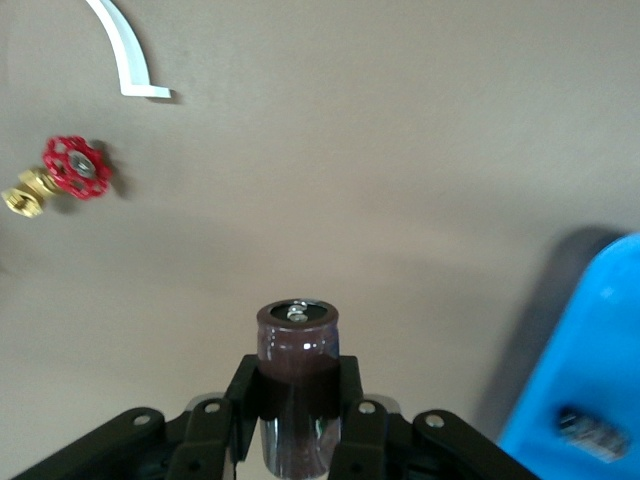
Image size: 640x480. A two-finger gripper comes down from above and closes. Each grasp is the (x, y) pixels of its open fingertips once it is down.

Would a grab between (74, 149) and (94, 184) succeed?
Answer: No

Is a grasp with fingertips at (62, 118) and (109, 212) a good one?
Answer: Yes

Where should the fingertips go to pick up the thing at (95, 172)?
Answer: [[59, 119], [109, 212]]

